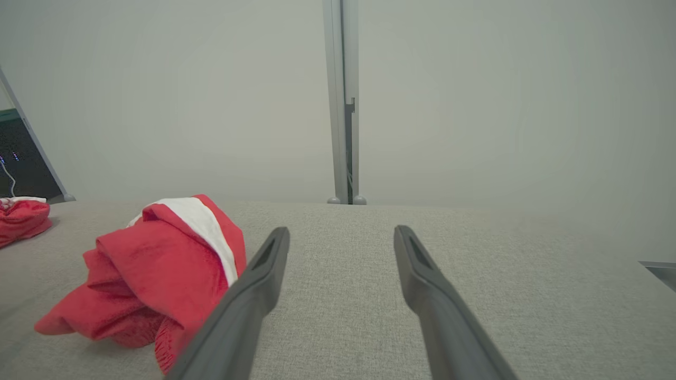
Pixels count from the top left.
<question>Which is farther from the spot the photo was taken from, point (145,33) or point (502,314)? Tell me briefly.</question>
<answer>Point (145,33) is the farther one.</answer>
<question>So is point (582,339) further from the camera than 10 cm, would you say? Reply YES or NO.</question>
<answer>YES.</answer>
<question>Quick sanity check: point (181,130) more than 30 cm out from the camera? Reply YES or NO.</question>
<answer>YES.</answer>
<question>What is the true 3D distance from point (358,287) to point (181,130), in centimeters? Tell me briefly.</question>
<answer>Roughly 72 cm in a straight line.</answer>
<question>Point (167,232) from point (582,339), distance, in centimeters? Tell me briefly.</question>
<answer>Straight line: 34 cm.</answer>
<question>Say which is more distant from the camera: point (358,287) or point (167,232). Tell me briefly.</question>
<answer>Point (358,287) lies farther out.</answer>
